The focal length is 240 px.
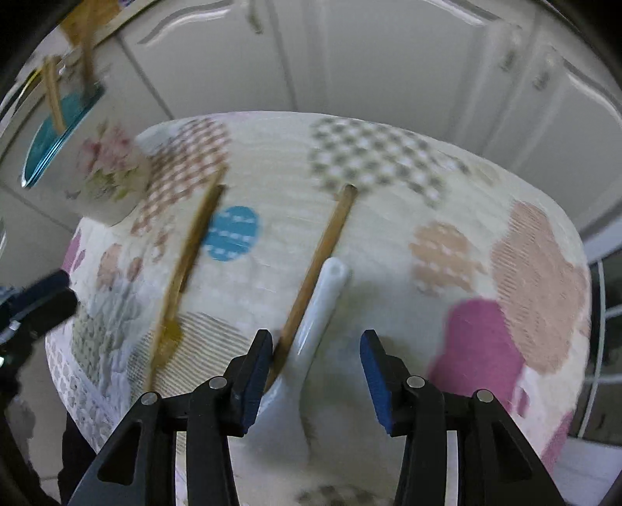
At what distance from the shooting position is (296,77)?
1.247 feet

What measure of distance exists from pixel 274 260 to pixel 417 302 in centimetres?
9.0

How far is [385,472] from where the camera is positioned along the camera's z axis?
100 millimetres

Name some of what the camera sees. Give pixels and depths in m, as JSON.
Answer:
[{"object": "bench", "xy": [388, 217], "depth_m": 0.145}, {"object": "white ceramic spoon", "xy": [311, 331], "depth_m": 0.124}, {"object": "wooden stick", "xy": [322, 253], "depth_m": 0.142}]

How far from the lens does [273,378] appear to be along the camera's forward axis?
123 mm

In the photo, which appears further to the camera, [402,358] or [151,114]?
[151,114]

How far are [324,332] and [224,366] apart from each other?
64 mm

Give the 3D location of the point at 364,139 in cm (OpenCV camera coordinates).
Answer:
(4.0, -10.8, 16.4)

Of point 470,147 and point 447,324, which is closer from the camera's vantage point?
point 447,324

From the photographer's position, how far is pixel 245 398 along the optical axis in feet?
0.24

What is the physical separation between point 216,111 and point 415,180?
0.66 meters

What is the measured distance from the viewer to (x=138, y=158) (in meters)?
0.17

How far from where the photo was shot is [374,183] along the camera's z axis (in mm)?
152

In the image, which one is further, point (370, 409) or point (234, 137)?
point (234, 137)

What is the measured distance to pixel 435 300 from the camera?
0.13m

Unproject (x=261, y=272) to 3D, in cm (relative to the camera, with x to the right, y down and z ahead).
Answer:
(-3.2, -0.3, 14.5)

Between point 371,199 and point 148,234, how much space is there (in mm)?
183

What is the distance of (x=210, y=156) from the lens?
0.18 m
